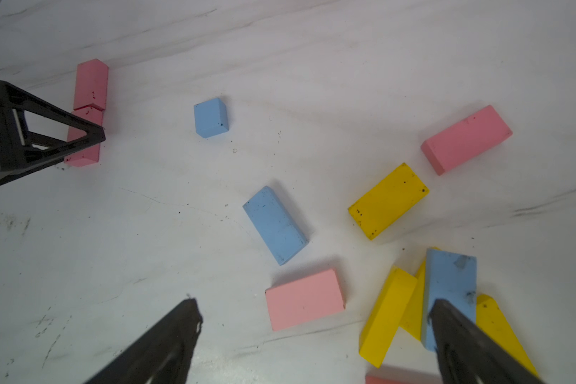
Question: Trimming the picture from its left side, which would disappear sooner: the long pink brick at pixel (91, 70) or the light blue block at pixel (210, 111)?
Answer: the long pink brick

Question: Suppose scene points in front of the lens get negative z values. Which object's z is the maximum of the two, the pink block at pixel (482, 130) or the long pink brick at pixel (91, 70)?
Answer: the pink block

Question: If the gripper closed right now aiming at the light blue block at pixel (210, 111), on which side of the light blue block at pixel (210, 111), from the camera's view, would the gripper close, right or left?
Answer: right

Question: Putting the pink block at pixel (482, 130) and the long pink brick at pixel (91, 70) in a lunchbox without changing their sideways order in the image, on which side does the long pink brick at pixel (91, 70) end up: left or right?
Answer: left

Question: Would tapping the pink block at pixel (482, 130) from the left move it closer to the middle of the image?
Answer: no

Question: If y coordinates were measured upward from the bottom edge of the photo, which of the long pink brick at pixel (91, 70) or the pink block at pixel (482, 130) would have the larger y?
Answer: the long pink brick

